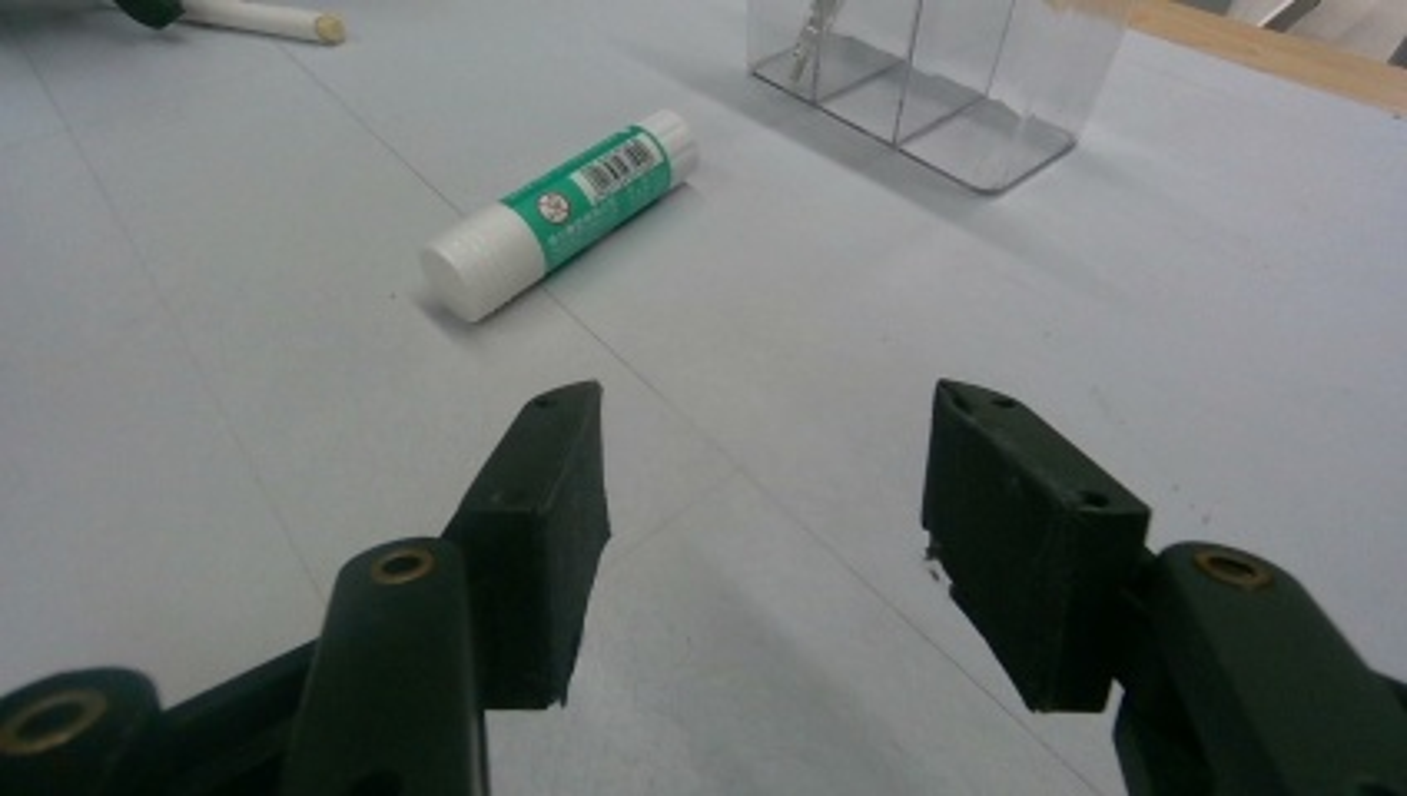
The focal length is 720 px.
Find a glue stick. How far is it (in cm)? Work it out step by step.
Pixel: (519, 240)
Endpoints: (542, 180), (585, 247)
Span in pixels = √((585 − 542)² + (247 − 180)²) = 80 px
Real span ≈ 2.3 cm
Depth = focal length × real span ÷ span in pixels = 720 × 2.3 ÷ 80 = 20.7 cm
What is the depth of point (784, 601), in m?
0.155
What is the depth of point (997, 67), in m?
0.221
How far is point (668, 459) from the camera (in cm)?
18.0
